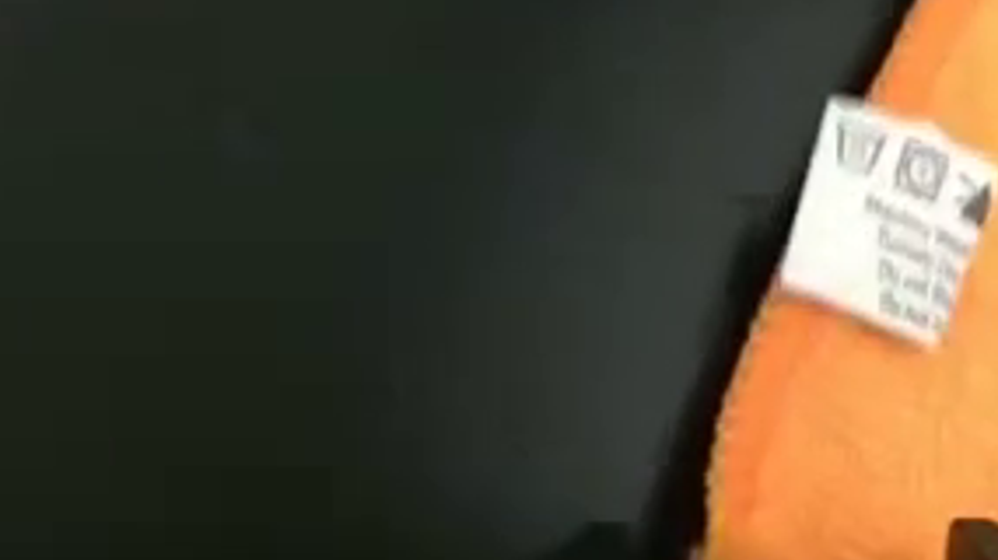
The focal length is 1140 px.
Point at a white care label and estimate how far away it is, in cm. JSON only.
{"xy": [891, 222], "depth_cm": 11.8}
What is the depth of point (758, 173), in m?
0.13
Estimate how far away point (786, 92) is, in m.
0.13
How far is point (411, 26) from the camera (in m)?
0.12
